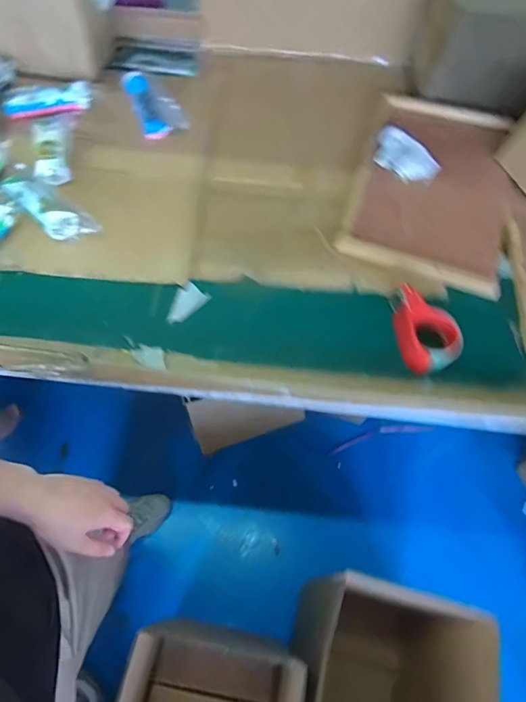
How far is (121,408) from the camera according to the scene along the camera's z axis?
1.148m

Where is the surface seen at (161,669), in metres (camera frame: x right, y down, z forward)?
(-0.223, 0.704, 0.962)

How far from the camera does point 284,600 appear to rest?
1.132 metres

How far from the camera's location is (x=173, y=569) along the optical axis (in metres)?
1.197

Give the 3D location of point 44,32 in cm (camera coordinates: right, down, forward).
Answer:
(-50.7, -73.8, 101.1)

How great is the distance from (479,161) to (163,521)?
48.21 inches

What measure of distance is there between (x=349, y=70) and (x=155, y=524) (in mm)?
1338

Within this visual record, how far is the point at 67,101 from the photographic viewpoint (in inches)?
36.24

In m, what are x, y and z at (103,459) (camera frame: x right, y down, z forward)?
(-0.428, 0.292, 1.171)

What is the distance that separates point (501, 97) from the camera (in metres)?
1.098

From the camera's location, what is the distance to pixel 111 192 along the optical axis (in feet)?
2.808

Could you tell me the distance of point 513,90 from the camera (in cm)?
107.7

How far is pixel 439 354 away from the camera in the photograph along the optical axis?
706 millimetres

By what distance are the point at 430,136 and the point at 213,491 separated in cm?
108.9

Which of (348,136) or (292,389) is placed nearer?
(292,389)

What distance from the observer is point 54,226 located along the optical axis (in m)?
0.767

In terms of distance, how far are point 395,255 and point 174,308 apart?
414 mm

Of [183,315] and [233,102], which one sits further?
[233,102]

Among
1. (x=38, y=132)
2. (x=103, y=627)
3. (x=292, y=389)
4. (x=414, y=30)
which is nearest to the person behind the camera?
(x=292, y=389)

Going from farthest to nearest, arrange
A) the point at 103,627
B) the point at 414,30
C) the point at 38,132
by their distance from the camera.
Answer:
the point at 103,627, the point at 414,30, the point at 38,132

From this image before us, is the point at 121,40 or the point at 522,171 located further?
the point at 121,40

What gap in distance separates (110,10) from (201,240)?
0.666 metres

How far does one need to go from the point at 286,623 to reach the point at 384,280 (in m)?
0.897
